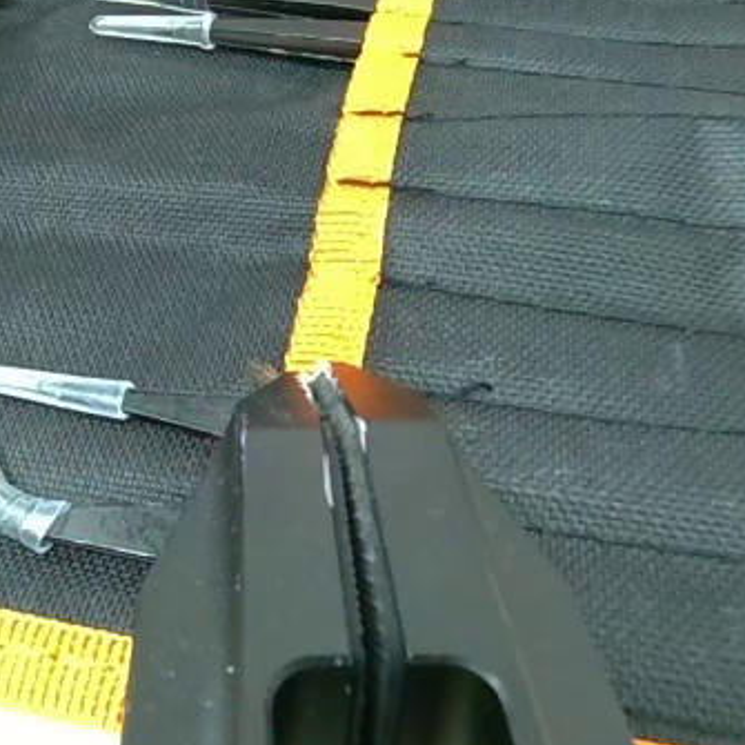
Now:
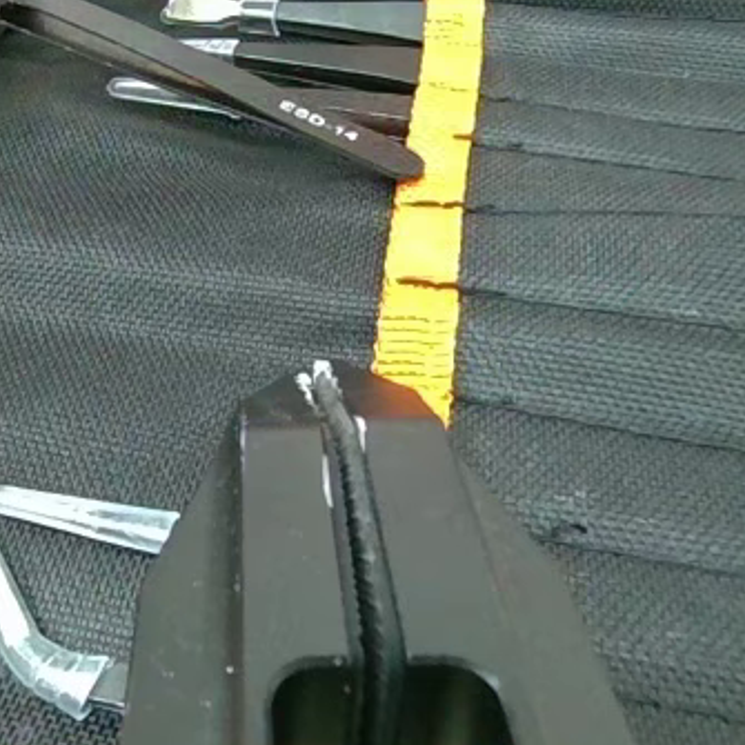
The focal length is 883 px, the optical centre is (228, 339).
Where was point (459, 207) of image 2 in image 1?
[399, 116]
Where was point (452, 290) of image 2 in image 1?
[385, 188]
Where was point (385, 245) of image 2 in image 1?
[330, 151]
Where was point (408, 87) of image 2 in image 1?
[365, 15]
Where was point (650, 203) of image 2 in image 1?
[579, 108]
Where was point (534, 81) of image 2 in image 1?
[486, 5]
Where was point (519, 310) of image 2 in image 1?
[445, 203]
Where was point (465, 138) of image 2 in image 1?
[413, 56]
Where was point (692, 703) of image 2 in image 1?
[569, 528]
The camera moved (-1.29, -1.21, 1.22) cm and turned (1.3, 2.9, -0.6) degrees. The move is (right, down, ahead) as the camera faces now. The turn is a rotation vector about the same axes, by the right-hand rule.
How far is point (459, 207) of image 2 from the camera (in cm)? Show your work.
Match in image 1: (399, 116)
Lens distortion: small
Without the rotation = (399, 116) rotated by (-1.3, -2.9, 0.6) degrees = (354, 141)
Shift in x = 354 - 459 = -105 px
Pixels from centre = 354 - 228 = 126 px
Depth = (focal length * move right - pixels from centre * move ahead) / shift = (883 * (-1.29) - 126 * 1.22) / (-105) = (-1139.07 - 153.72) / (-105) = -1292.79 / (-105) = 12.3 cm
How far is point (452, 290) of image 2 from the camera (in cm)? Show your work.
Match in image 1: (385, 188)
Lens distortion: small
Without the rotation = (385, 188) rotated by (-1.3, -2.9, 0.6) degrees = (340, 211)
Shift in x = 340 - 452 = -112 px
Pixels from centre = 340 - 228 = 112 px
Depth = (focal length * move right - pixels from centre * move ahead) / shift = (883 * (-1.29) - 112 * 1.22) / (-112) = (-1139.07 - 136.64) / (-112) = -1275.71 / (-112) = 11.4 cm
